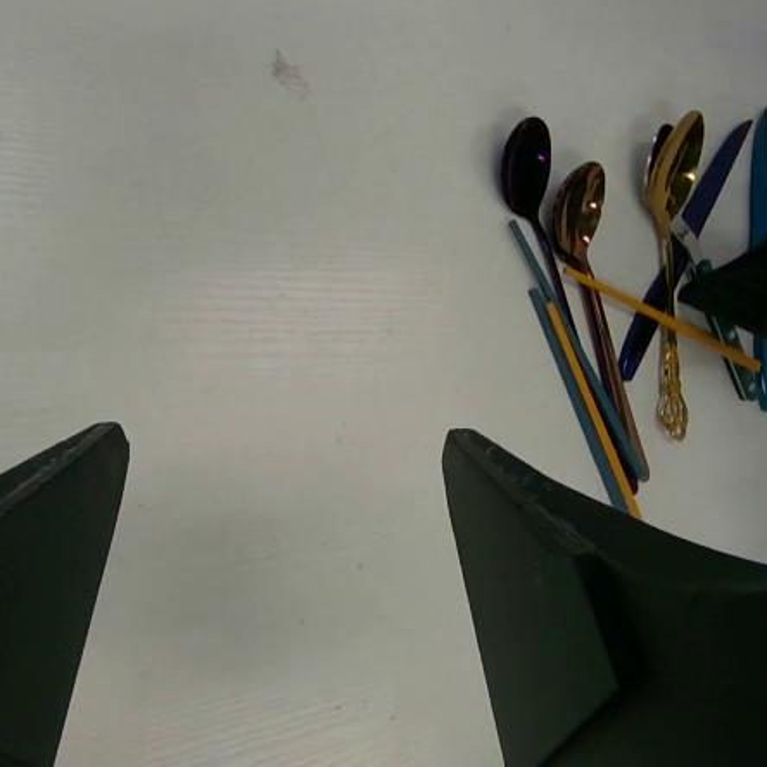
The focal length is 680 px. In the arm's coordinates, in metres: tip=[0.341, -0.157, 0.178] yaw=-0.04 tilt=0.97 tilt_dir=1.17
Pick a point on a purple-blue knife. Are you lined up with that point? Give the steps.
Purple-blue knife: at (700, 206)
Where the gripper would land if lowered straight down: (129, 400)
Offset right in the picture ~ 0.365 m
Offset up in the picture ~ 0.121 m
Picture right, in the arm's axes = (cos(yaw), sin(yaw)) = (cos(-0.04), sin(-0.04)) = (0.999, -0.040)
Picture up, in the arm's axes = (-sin(yaw), cos(yaw)) = (0.040, 0.999)
Move = offset right * picture right + offset up * picture up = 0.365 * (0.999, -0.040) + 0.121 * (0.040, 0.999) = (0.369, 0.106) m
New position = tip + move = (0.341, -0.157) + (0.369, 0.106) = (0.710, -0.051) m
Length of the move = sqrt(0.369**2 + 0.106**2) = 0.384 m
Lined up (within 0.02 m)? 0.384 >= 0.02, so no
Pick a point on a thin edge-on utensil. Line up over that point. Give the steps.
Thin edge-on utensil: at (612, 417)
Where the gripper would land if lowered straight down: (129, 400)
Offset right in the picture ~ 0.283 m
Offset up in the picture ~ -0.015 m
Picture right, in the arm's axes = (cos(yaw), sin(yaw)) = (cos(-0.04), sin(-0.04)) = (0.999, -0.040)
Picture up, in the arm's axes = (-sin(yaw), cos(yaw)) = (0.040, 0.999)
Move = offset right * picture right + offset up * picture up = 0.283 * (0.999, -0.040) + (-0.015) * (0.040, 0.999) = (0.282, -0.026) m
New position = tip + move = (0.341, -0.157) + (0.282, -0.026) = (0.623, -0.183) m
Length of the move = sqrt(0.282**2 + (-0.026)**2) = 0.283 m
Lined up to begin with (within 0.02 m)? 0.283 >= 0.02, so no
